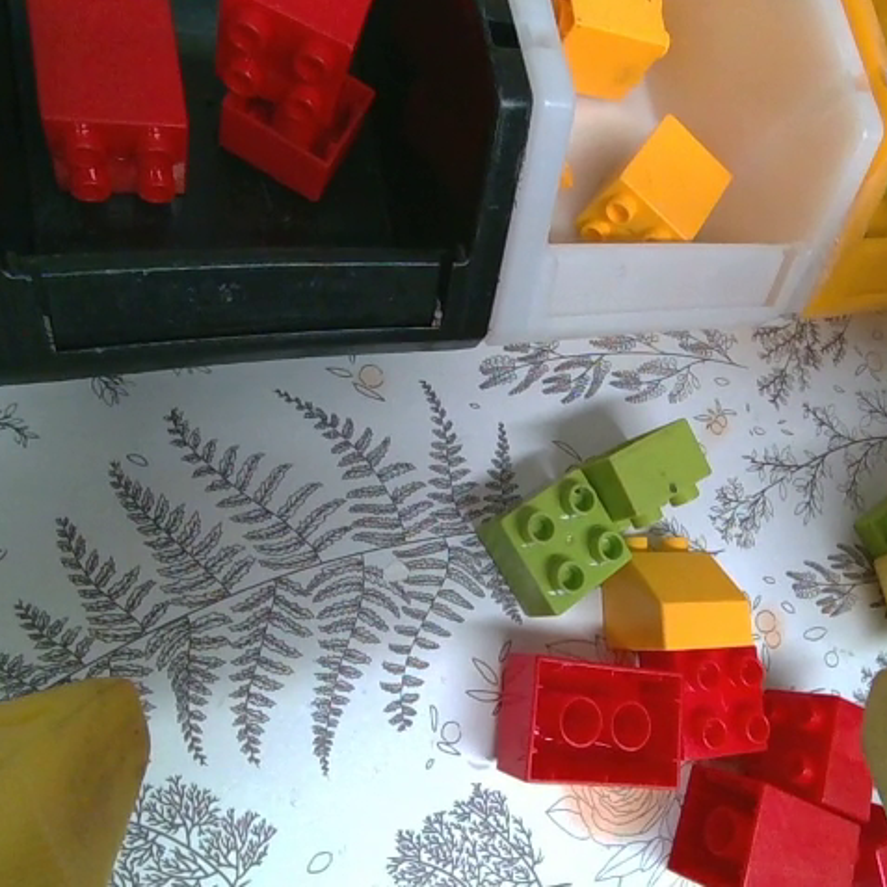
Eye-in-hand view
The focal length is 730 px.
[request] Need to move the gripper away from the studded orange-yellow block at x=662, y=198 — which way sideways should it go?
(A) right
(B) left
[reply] B
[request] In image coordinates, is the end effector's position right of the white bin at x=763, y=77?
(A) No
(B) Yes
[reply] A
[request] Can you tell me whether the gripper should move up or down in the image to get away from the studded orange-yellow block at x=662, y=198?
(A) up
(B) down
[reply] B
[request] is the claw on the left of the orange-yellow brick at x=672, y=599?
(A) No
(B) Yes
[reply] B
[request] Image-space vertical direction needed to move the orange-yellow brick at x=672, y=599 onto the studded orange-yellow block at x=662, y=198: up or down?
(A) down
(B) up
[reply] B
